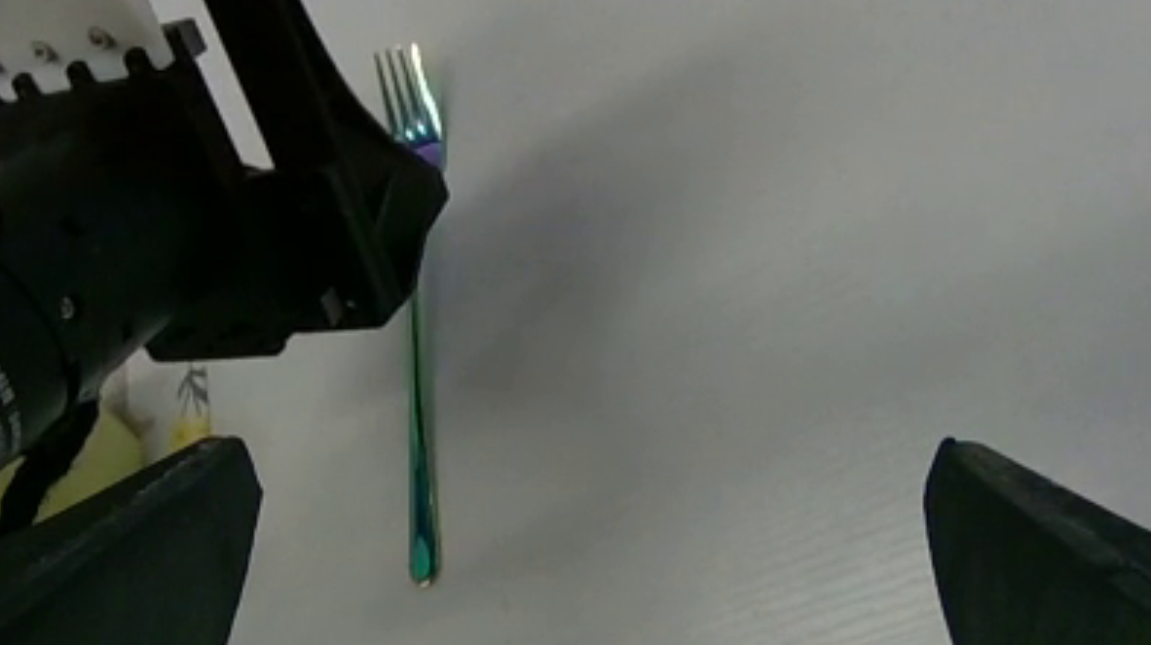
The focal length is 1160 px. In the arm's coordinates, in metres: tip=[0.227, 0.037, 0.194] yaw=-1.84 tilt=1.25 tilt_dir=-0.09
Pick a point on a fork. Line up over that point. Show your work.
Fork: at (427, 553)
Going straight down, the gripper lands at: (929, 596)
Offset right in the picture ≈ -0.167 m
Offset up in the picture ≈ 0.022 m
Picture right, in the arm's axes = (cos(yaw), sin(yaw)) = (cos(-1.84), sin(-1.84)) = (-0.266, -0.964)
Picture up, in the arm's axes = (-sin(yaw), cos(yaw)) = (0.964, -0.266)
Move = offset right × picture right + offset up × picture up = -0.167 × (-0.266, -0.964) + 0.022 × (0.964, -0.266) = (0.066, 0.155) m
New position = tip + move = (0.227, 0.037) + (0.066, 0.155) = (0.293, 0.192) m
Length of the move = √(0.066² + 0.155²) = 0.168 m
Lined up before moving (within 0.02 m)? 0.168 ≥ 0.02, so no
